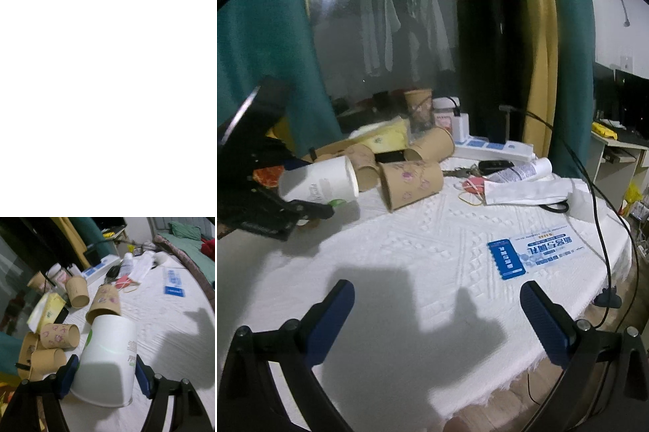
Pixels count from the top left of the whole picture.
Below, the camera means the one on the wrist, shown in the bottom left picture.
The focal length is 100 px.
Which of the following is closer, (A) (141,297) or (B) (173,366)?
(B) (173,366)

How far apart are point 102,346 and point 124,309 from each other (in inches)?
6.64

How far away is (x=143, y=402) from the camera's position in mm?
136

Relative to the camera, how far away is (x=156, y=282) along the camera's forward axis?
239 millimetres

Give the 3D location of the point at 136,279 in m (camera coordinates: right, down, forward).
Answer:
(0.083, -0.132, 0.265)

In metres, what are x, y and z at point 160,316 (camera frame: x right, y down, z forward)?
(0.115, -0.019, 0.199)

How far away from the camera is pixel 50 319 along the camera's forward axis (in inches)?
10.10

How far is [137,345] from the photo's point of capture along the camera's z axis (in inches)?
7.57

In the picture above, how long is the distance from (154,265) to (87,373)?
0.351m

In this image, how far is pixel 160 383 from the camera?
61 mm

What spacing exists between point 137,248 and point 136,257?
67.06 inches

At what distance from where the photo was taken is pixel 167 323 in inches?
7.33

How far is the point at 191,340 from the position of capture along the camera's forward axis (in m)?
0.150

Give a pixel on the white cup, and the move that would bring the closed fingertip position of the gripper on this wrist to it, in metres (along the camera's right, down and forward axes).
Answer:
(109, 357), offset (0.006, -0.015, -0.048)

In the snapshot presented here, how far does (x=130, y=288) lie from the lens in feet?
0.862

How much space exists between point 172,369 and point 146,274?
25.9cm

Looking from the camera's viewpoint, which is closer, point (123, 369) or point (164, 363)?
point (123, 369)

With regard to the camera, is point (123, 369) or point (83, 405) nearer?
point (123, 369)
